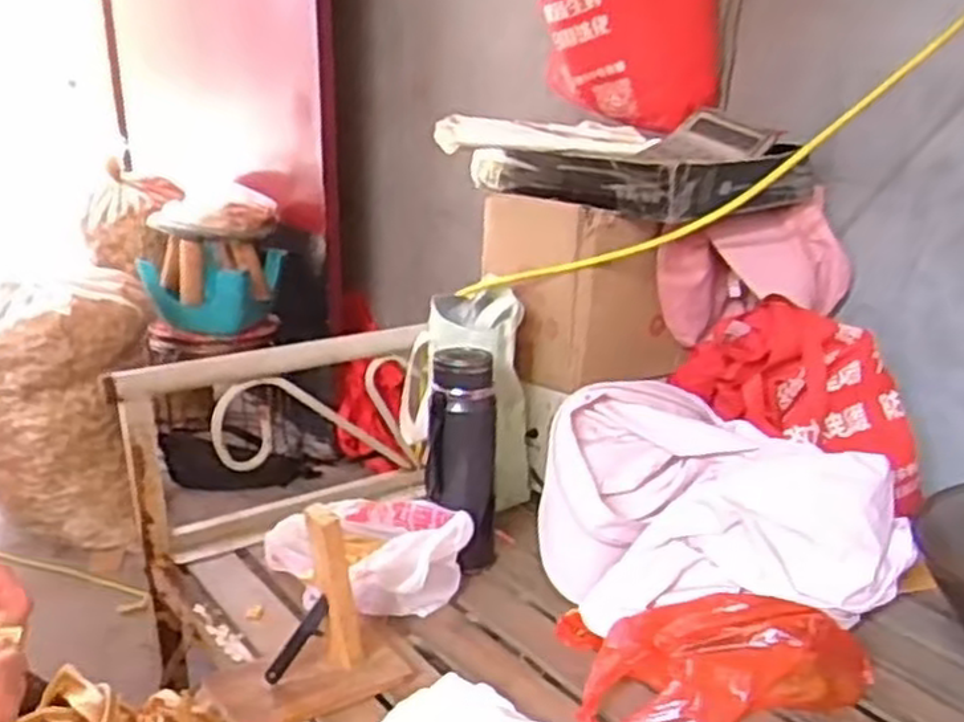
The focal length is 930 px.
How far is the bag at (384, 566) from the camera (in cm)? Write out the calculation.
Edges: (263, 537), (471, 536)
Real size ≈ 23.5 cm
Apparent size = √((471 - 263)² + (537 - 536)²) = 208 px
Distance from the camera = focal length · real size / apparent size = 930 · 23.5 / 208 = 105.1 cm
